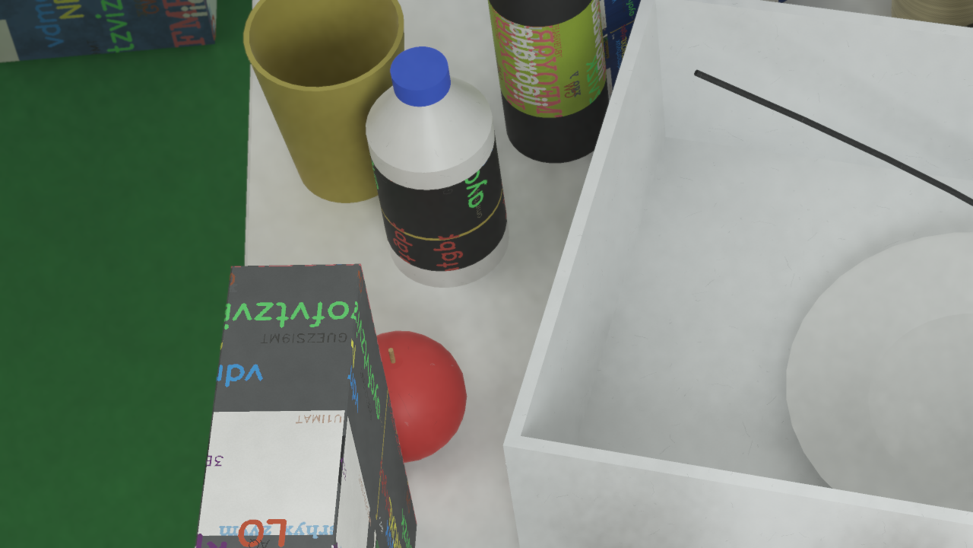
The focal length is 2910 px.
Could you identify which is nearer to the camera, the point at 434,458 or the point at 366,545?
the point at 366,545

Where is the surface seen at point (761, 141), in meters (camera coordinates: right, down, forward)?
(0.153, -0.074, 1.621)

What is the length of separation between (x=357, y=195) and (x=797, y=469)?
0.999 feet

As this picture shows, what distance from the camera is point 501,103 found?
167.1 centimetres

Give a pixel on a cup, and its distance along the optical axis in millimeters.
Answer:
[323, 59], 1634 millimeters

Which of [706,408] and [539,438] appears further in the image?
[706,408]

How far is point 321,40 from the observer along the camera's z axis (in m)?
1.625

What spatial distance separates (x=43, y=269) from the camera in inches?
108.06

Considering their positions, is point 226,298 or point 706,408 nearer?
point 706,408

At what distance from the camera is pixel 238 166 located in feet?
9.180

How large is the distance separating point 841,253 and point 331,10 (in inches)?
12.24

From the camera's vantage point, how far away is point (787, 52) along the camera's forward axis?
1.556 m

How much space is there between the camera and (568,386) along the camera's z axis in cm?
148.1

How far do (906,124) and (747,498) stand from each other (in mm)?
302

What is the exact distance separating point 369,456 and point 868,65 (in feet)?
1.250

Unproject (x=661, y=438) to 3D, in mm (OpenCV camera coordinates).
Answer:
(91, 86, 1518)

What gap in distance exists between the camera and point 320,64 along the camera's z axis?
1.636m

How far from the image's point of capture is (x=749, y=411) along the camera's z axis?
1.523 metres
